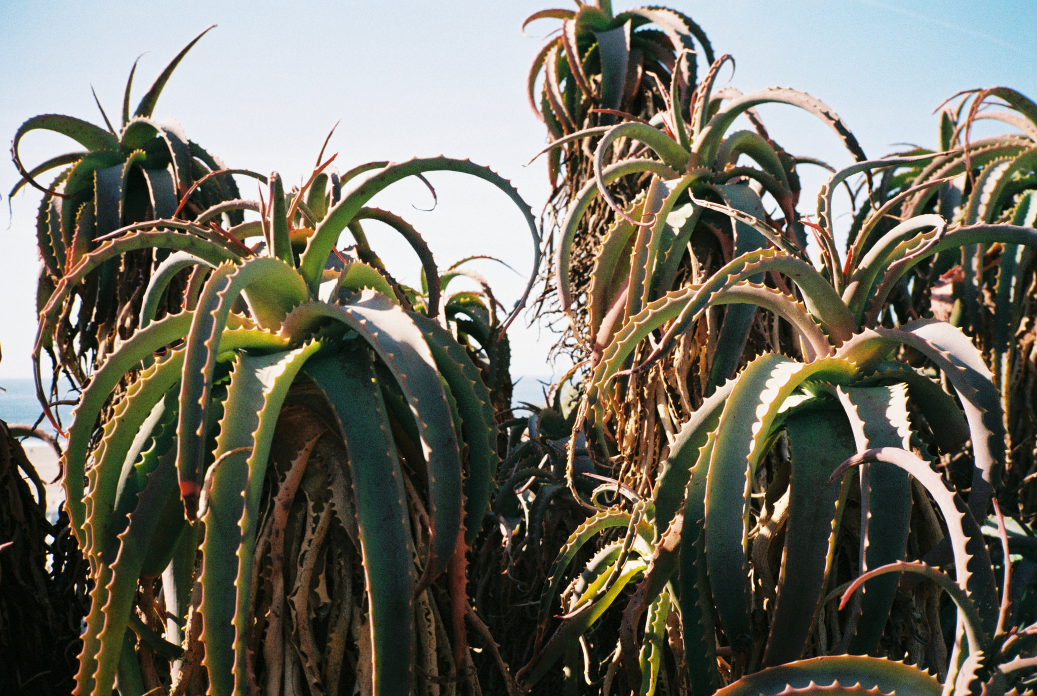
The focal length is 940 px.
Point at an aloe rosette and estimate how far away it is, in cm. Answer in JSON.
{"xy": [112, 204], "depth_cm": 181.4}
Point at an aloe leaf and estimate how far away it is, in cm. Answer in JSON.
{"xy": [418, 398], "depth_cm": 118.1}
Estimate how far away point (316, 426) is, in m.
1.26
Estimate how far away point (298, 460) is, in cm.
124.0
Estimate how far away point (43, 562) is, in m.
1.77
